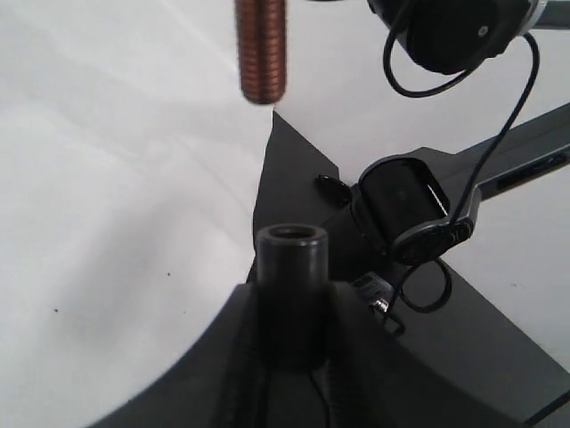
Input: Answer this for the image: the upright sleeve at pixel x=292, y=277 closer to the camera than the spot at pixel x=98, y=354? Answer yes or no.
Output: yes
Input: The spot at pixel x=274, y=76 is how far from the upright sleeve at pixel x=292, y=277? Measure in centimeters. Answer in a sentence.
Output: The estimated distance from the spot at pixel x=274, y=76 to the upright sleeve at pixel x=292, y=277 is 6.3 centimeters.
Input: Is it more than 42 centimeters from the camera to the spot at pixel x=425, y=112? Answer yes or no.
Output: yes
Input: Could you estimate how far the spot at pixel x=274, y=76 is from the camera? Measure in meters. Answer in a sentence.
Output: From the lens, the spot at pixel x=274, y=76 is about 0.133 meters away.
